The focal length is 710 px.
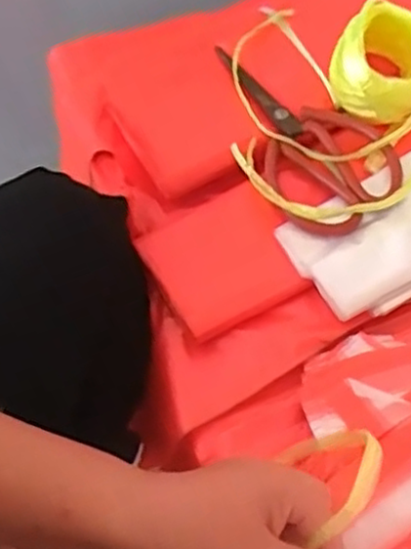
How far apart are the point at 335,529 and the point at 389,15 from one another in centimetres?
40.4

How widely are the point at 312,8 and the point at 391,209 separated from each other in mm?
235

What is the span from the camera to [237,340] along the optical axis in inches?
21.71

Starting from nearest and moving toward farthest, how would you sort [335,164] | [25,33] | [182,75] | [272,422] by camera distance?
1. [272,422]
2. [335,164]
3. [182,75]
4. [25,33]

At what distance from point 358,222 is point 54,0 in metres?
0.486

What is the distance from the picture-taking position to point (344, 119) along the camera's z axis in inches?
24.37

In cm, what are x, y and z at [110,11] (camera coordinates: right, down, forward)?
(-10.2, -29.2, 87.2)

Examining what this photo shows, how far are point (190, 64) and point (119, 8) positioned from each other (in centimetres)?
26.3

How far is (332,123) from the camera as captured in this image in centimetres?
62.1

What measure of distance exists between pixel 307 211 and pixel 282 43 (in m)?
0.172

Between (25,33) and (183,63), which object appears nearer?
(183,63)

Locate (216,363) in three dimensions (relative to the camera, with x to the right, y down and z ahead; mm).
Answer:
(8, 69, 544)

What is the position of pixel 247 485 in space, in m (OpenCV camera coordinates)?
(0.023, 0.115, 0.377)

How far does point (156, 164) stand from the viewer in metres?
0.612

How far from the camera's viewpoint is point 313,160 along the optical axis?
0.596 m

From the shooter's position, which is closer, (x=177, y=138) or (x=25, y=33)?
(x=177, y=138)

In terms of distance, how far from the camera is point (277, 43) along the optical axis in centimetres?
64.5

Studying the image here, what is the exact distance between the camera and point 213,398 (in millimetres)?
527

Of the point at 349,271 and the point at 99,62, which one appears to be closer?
the point at 349,271

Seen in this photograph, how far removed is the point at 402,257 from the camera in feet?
1.784

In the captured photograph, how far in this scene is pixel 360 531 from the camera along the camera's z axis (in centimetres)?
43.9

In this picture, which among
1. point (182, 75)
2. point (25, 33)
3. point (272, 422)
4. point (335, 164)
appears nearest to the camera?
point (272, 422)

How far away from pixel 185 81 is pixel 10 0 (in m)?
0.317
